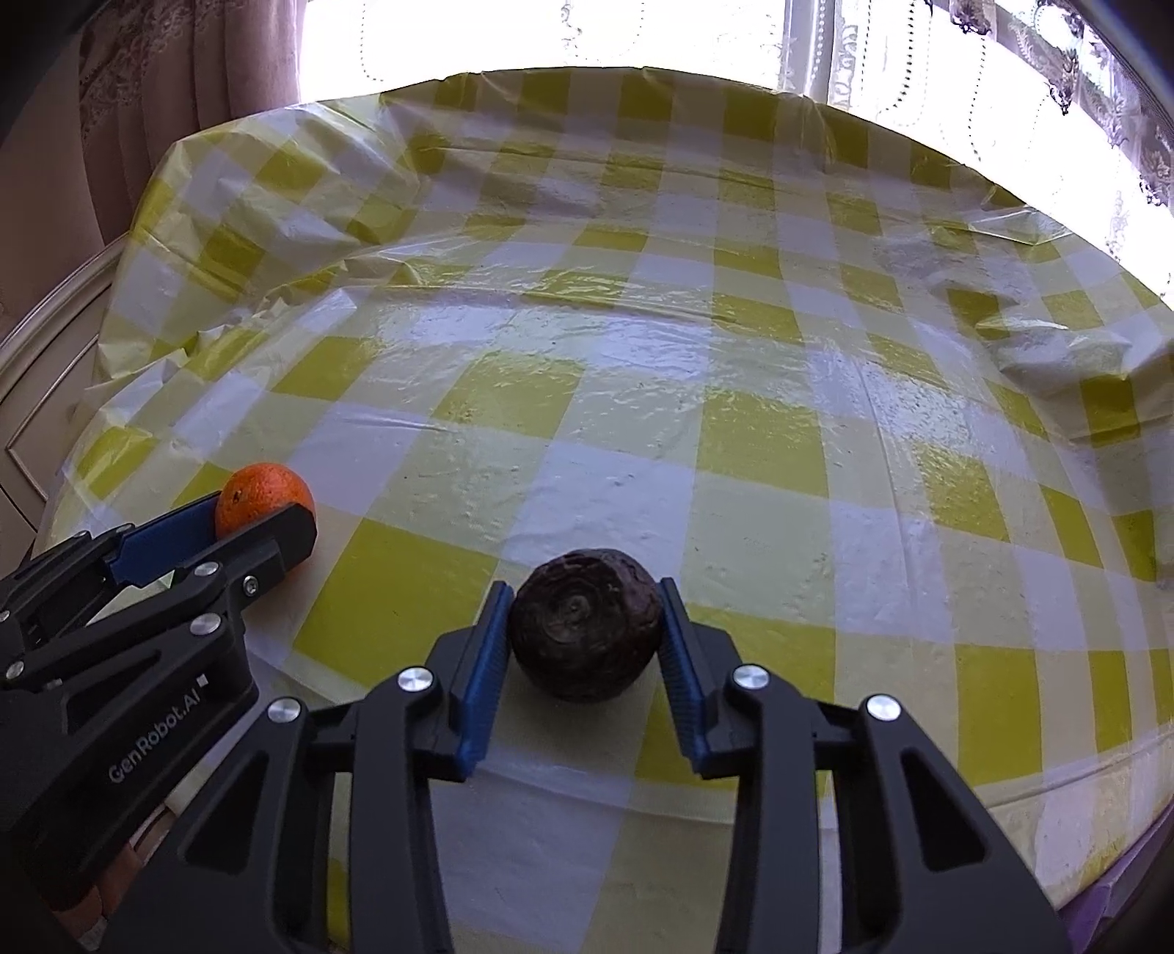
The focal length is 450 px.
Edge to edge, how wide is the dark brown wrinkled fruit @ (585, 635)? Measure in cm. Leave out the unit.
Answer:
3.7
